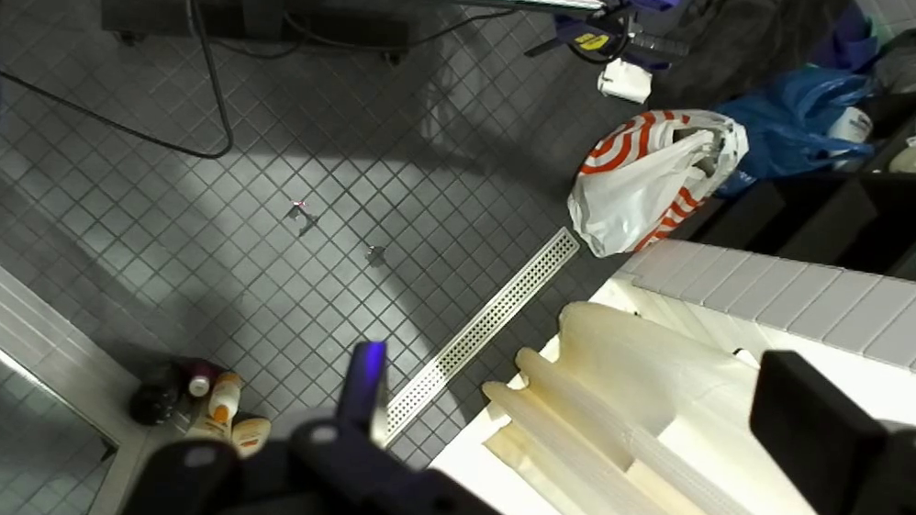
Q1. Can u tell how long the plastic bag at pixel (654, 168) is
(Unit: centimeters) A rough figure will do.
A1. Approximately 38 centimetres

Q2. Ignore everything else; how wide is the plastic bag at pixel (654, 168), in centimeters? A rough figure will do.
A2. Approximately 24 centimetres

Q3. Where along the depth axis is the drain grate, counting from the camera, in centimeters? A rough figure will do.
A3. Approximately 157 centimetres

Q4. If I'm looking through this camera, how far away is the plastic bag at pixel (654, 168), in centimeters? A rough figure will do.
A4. Approximately 139 centimetres

